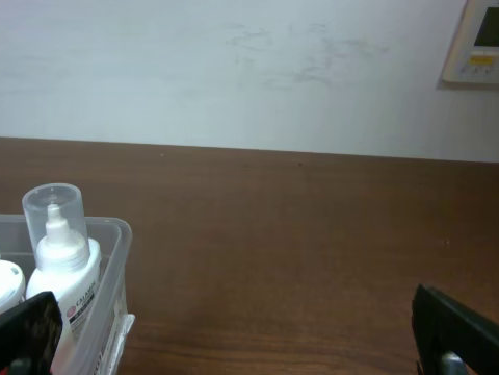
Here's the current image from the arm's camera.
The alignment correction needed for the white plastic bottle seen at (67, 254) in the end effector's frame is 9.1cm to the left and 4.6cm down.
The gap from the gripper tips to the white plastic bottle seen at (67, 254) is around 13.5cm.
